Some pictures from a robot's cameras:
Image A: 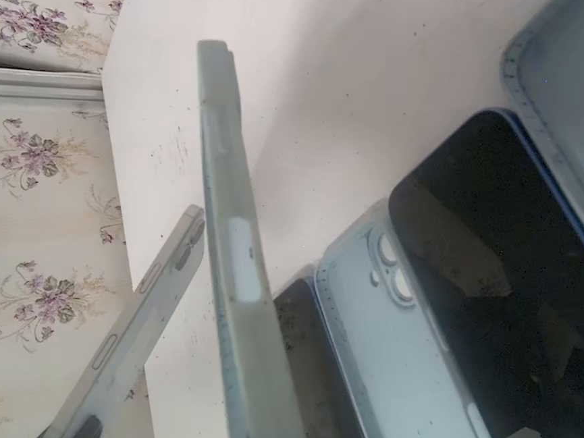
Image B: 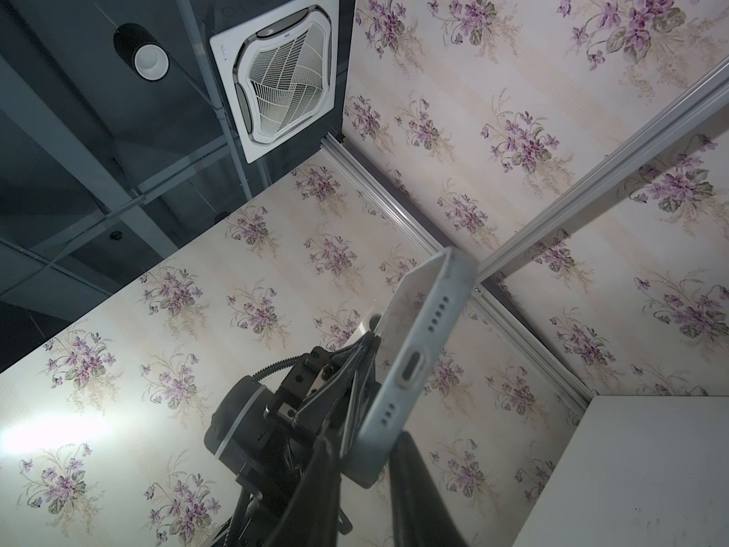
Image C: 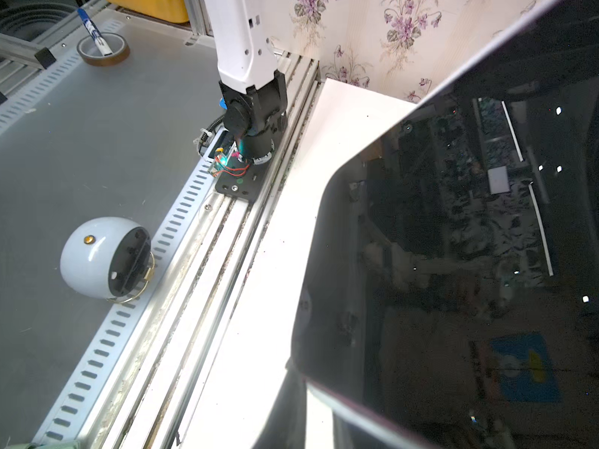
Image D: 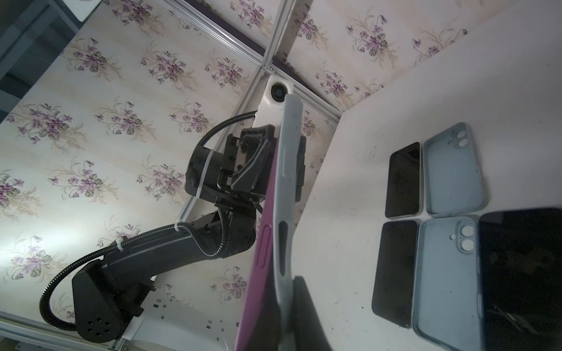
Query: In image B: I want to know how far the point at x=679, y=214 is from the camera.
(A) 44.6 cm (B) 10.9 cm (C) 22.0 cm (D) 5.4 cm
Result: A
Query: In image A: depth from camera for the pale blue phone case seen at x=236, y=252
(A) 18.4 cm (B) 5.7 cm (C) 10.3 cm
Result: C
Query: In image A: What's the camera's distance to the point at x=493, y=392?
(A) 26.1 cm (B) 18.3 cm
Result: B
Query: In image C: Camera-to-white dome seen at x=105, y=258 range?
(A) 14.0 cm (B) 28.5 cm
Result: B
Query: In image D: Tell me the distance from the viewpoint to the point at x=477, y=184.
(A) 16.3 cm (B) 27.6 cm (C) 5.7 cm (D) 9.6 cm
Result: B
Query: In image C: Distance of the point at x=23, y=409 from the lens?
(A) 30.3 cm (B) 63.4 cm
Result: A
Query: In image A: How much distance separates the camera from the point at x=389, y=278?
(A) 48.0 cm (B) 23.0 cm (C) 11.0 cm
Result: B
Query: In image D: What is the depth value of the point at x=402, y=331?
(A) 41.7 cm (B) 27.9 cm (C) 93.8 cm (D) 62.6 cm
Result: B
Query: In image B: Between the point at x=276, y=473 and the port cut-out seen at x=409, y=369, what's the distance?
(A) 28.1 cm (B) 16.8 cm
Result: A
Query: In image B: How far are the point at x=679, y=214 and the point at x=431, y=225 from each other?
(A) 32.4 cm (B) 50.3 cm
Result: B
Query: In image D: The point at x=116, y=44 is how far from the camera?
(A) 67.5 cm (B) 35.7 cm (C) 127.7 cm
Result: A
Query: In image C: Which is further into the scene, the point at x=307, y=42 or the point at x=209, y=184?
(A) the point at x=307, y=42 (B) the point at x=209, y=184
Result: A
